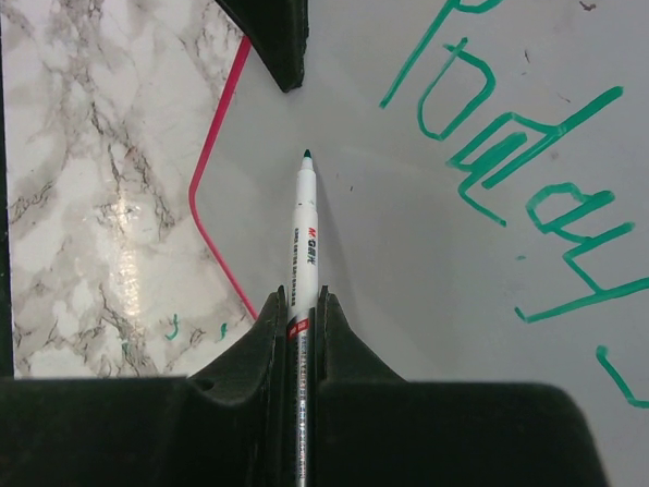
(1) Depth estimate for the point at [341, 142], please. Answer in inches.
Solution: I'd estimate 7.0 in.
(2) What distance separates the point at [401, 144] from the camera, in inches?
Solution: 6.1 in from the camera.
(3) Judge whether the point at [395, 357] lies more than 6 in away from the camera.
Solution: Yes.
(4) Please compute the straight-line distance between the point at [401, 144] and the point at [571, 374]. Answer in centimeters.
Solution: It comes to 9.6 cm.
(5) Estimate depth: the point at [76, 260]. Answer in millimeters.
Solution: About 312 mm from the camera.
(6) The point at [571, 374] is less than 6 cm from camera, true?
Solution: No.
